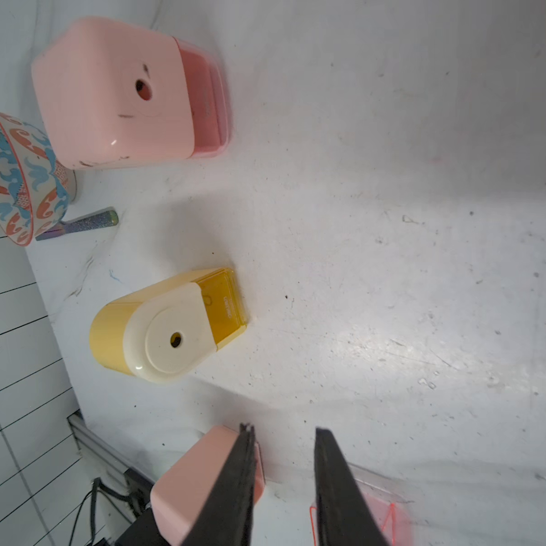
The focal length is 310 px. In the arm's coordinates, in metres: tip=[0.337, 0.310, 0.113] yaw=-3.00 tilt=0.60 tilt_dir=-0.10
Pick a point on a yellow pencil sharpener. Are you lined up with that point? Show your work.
Yellow pencil sharpener: at (156, 331)
Spot straight below the gripper: (383, 322)
Offset right in the image ≈ -0.104 m
Offset up in the image ≈ -0.005 m
Image right, in the arm's axes = (cos(yaw), sin(yaw)) = (cos(-3.00), sin(-3.00)) = (-0.990, -0.141)
Image up, in the arm's axes = (-sin(yaw), cos(yaw)) = (0.141, -0.990)
Move = offset right · image right + offset up · image up = -0.104 · (-0.990, -0.141) + (-0.005) · (0.141, -0.990) = (0.102, 0.020) m
Target = tip + move = (0.337, 0.310) + (0.102, 0.020) = (0.439, 0.330) m
Length of the move = √(0.102² + 0.020²) = 0.104 m
Lined up (within 0.02 m)? 0.104 ≥ 0.02, so no
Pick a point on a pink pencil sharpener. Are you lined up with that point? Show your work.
Pink pencil sharpener: at (128, 88)
Spot straight below the gripper: (383, 322)
Offset right in the image ≈ -0.105 m
Offset up in the image ≈ 0.107 m
Image right, in the arm's axes = (cos(yaw), sin(yaw)) = (cos(-3.00), sin(-3.00)) = (-0.990, -0.141)
Image up, in the arm's axes = (-sin(yaw), cos(yaw)) = (0.141, -0.990)
Move = offset right · image right + offset up · image up = -0.105 · (-0.990, -0.141) + 0.107 · (0.141, -0.990) = (0.119, -0.091) m
Target = tip + move = (0.337, 0.310) + (0.119, -0.091) = (0.456, 0.219) m
Length of the move = √(0.119² + (-0.091)²) = 0.150 m
Lined up (within 0.02 m)? 0.150 ≥ 0.02, so no
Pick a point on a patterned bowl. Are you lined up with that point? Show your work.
Patterned bowl: at (28, 186)
Spot straight below the gripper: (383, 322)
Offset right in the image ≈ -0.296 m
Offset up in the image ≈ 0.058 m
Image right, in the arm's axes = (cos(yaw), sin(yaw)) = (cos(-3.00), sin(-3.00)) = (-0.990, -0.141)
Image up, in the arm's axes = (-sin(yaw), cos(yaw)) = (0.141, -0.990)
Move = offset right · image right + offset up · image up = -0.296 · (-0.990, -0.141) + 0.058 · (0.141, -0.990) = (0.301, -0.016) m
Target = tip + move = (0.337, 0.310) + (0.301, -0.016) = (0.638, 0.294) m
Length of the move = √(0.301² + (-0.016)²) = 0.301 m
Lined up (within 0.02 m)? 0.301 ≥ 0.02, so no
